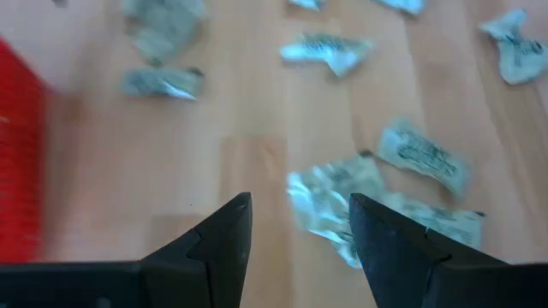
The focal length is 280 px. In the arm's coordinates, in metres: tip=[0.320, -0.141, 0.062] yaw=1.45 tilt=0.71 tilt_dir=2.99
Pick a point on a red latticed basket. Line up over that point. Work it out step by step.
Red latticed basket: at (23, 92)
Where the gripper would land: (292, 223)
Gap right in the picture ~ -0.170 m
Gap up in the picture ~ 0.080 m
Picture right, in the arm's axes = (cos(yaw), sin(yaw)) = (cos(1.45), sin(1.45)) = (0.121, 0.993)
Picture up, in the arm's axes = (-sin(yaw), cos(yaw)) = (-0.993, 0.121)
Move = gap right * picture right + gap up * picture up = -0.170 * (0.121, 0.993) + 0.080 * (-0.993, 0.121) = (-0.100, -0.159) m
Goal = tip + move = (0.320, -0.141) + (-0.100, -0.159) = (0.220, -0.300) m
Length of the move = sqrt((-0.100)**2 + (-0.159)**2) = 0.188 m
Lined up already (within 0.02 m)? 0.188 >= 0.02, so no
